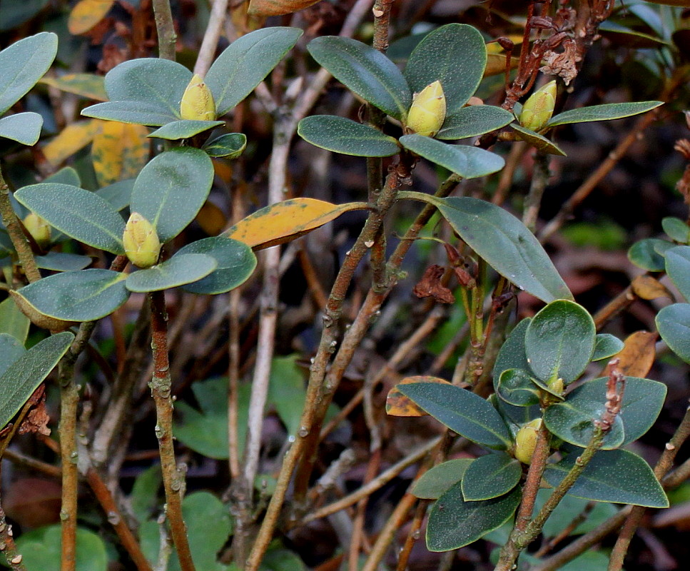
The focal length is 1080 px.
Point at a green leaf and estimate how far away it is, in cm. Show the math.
Location: (504, 246)
Edges: (449, 198), (571, 297)
Size in the image = √((571 - 449)² + (297 - 198)²) = 157 px
True size ≈ 5.7 cm
Distance = focal length · true size / size in the image = 1080 · 5.7 / 157 = 39.2 cm
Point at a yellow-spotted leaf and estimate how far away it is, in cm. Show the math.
Location: (287, 221)
Edges: (227, 235), (365, 203)
Size in the image = √((365 - 227)² + (235 - 203)²) = 142 px
True size ≈ 5.3 cm
Distance = focal length · true size / size in the image = 1080 · 5.3 / 142 = 40.3 cm
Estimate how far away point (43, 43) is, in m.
0.399
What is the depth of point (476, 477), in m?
0.400
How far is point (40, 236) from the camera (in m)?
0.468
